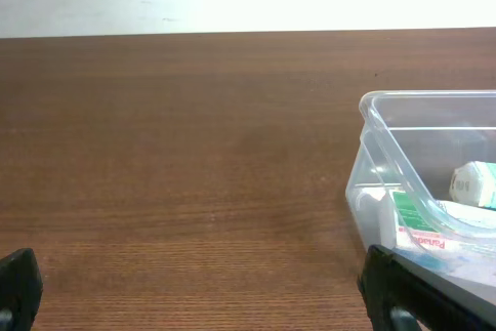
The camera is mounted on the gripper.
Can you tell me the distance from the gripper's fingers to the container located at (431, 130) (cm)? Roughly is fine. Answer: 26
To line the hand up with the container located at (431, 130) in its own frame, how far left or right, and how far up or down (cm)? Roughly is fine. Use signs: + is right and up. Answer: (19, -4)
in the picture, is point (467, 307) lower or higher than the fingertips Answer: lower
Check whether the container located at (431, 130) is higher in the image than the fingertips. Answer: yes
